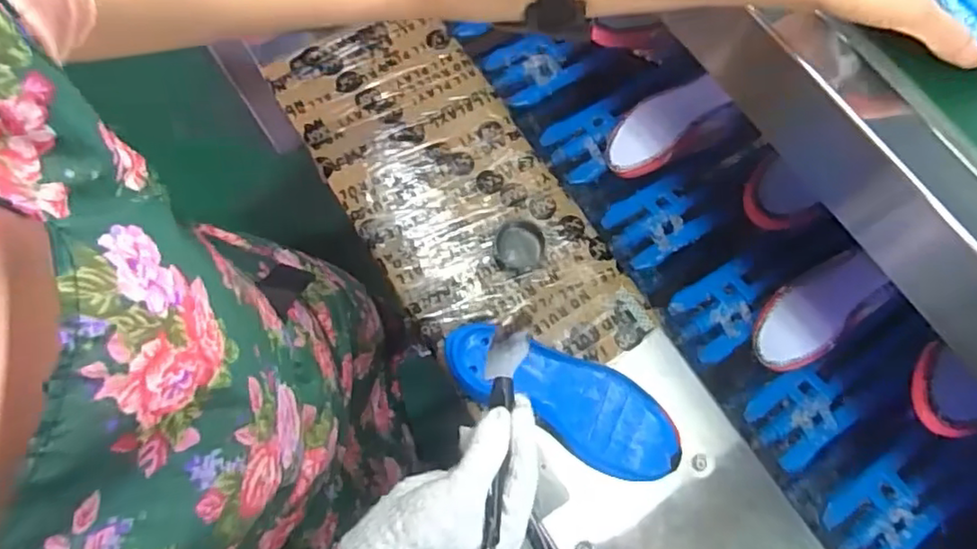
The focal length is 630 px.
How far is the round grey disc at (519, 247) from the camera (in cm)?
74.4
